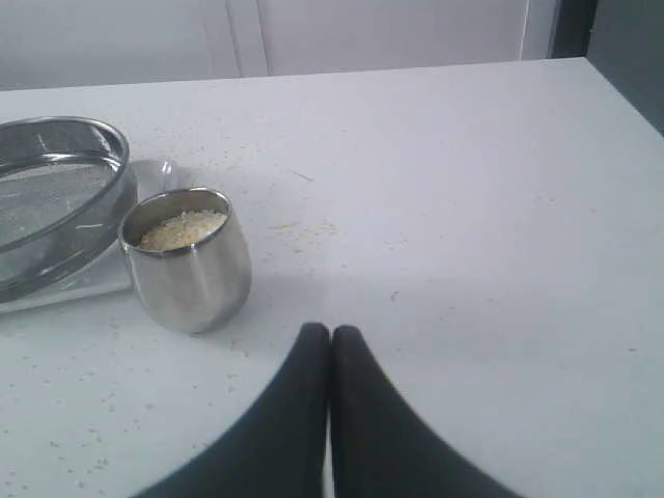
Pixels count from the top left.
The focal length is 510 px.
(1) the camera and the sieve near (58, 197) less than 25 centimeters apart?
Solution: Nope
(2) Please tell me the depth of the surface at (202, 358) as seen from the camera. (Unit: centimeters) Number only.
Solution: 32.6
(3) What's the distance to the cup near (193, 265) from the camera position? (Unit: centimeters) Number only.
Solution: 29.7
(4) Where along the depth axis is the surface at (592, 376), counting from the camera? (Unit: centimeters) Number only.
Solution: 28.9
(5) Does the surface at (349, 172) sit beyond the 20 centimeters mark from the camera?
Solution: Yep
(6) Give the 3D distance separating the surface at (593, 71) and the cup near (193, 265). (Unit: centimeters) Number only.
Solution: 56.3
